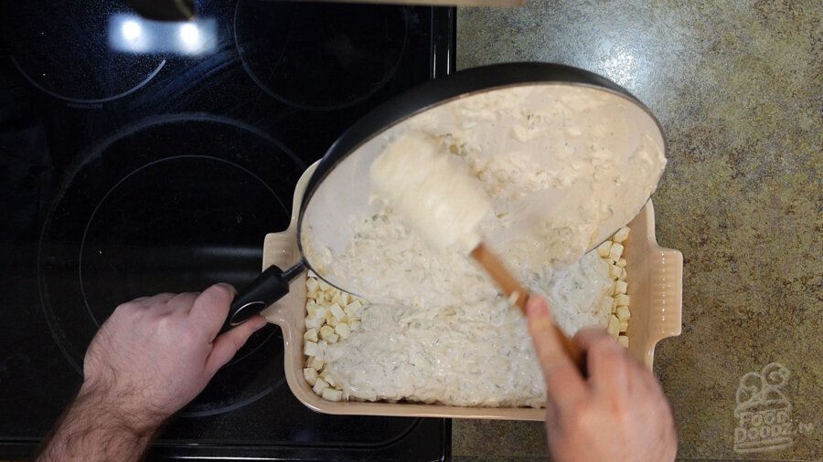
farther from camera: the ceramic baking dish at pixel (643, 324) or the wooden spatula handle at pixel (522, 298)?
ceramic baking dish

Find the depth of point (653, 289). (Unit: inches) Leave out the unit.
27.5

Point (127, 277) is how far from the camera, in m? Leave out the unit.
0.767

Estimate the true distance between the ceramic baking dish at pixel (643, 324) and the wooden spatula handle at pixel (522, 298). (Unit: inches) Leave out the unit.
7.4

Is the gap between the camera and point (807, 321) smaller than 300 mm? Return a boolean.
False

